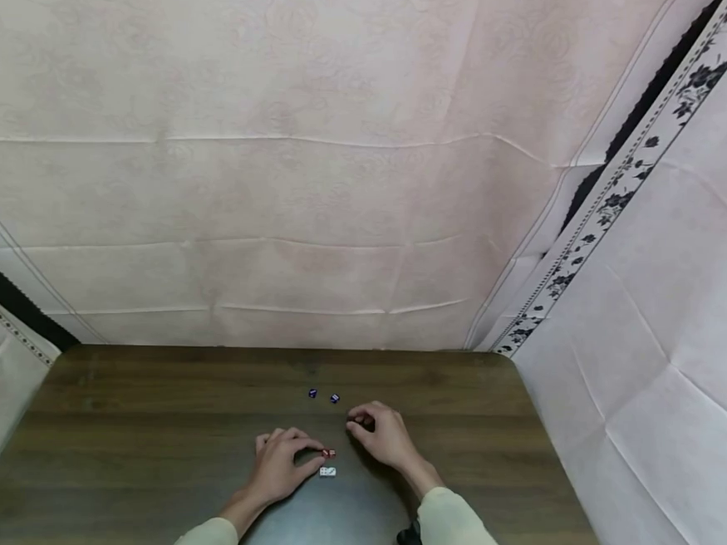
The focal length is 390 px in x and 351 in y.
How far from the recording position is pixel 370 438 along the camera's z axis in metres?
0.658

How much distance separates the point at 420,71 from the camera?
43.7 cm

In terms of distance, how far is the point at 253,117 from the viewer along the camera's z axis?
1.538ft

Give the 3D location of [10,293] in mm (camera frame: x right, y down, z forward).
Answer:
(-613, 39, 625)

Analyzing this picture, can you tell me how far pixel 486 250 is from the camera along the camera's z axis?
0.707m

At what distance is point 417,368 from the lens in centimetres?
88.2

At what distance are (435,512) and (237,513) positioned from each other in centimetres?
27.4

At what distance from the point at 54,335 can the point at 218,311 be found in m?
0.361

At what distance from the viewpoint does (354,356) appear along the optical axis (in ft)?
2.905

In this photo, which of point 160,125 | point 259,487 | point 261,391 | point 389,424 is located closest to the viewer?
point 160,125

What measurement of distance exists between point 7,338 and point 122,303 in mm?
220

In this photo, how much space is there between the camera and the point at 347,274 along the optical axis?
2.212ft

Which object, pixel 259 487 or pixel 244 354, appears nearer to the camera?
pixel 259 487

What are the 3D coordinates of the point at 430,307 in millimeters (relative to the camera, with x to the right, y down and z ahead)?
(131, 79, 807)

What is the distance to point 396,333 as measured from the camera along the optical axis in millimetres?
842

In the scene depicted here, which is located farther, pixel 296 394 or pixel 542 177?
pixel 296 394

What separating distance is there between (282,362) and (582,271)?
61.3 cm

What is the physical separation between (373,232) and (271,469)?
43.9cm

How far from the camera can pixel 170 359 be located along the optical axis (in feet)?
2.642

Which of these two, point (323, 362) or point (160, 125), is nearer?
point (160, 125)

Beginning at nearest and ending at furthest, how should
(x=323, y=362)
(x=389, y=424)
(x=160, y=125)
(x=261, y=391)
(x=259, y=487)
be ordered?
(x=160, y=125), (x=259, y=487), (x=389, y=424), (x=261, y=391), (x=323, y=362)

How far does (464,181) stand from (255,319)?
0.476 metres

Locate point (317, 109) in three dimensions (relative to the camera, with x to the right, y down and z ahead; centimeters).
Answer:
(-5.5, -21.3, 46.6)
